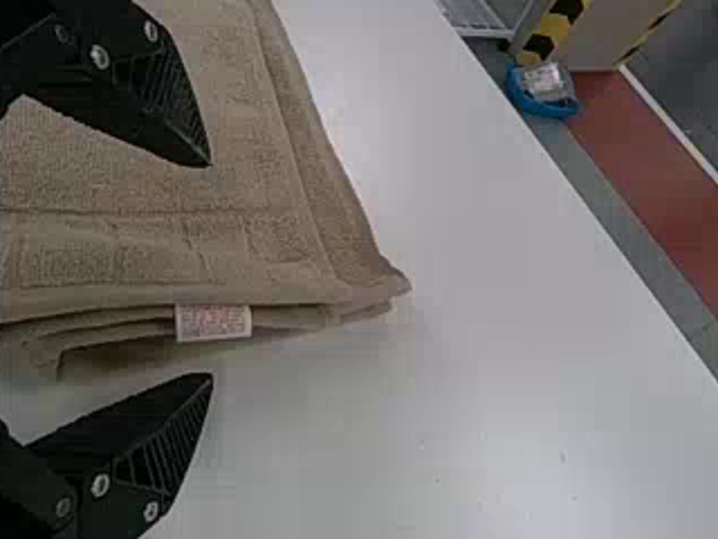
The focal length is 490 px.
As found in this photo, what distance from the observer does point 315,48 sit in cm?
36.0

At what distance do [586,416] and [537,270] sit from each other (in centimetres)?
9.7

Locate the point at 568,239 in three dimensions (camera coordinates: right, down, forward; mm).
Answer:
(153, -22, 344)

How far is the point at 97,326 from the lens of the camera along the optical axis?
0.195 metres

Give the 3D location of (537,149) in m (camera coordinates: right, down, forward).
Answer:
(0.147, -0.099, 0.389)

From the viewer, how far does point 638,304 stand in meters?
0.332

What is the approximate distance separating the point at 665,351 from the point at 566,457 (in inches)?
5.01

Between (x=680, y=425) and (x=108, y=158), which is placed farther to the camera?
(x=680, y=425)

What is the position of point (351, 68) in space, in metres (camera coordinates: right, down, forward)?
(-0.005, -0.149, 0.362)

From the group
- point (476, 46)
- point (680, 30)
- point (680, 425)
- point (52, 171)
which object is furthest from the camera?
point (680, 30)

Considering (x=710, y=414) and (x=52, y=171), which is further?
(x=710, y=414)

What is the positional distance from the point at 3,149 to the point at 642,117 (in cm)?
284.9

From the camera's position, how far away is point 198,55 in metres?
0.294

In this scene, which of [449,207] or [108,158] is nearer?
[108,158]

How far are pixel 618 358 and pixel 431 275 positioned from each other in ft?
0.442

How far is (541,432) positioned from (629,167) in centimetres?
223.4

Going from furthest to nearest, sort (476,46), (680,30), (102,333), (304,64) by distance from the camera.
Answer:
(680,30) > (476,46) > (304,64) > (102,333)

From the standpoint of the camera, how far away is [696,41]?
350.0 cm

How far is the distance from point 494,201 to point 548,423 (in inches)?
6.10

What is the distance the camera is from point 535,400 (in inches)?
10.28

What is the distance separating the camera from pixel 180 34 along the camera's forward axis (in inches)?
11.71

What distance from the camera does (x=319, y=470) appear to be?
20.8cm

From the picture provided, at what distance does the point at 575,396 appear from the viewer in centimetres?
27.2
